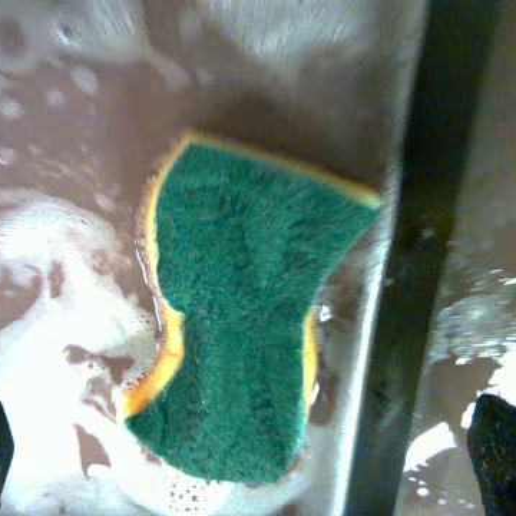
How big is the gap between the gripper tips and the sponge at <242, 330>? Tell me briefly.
0.060 m from the fingertips.

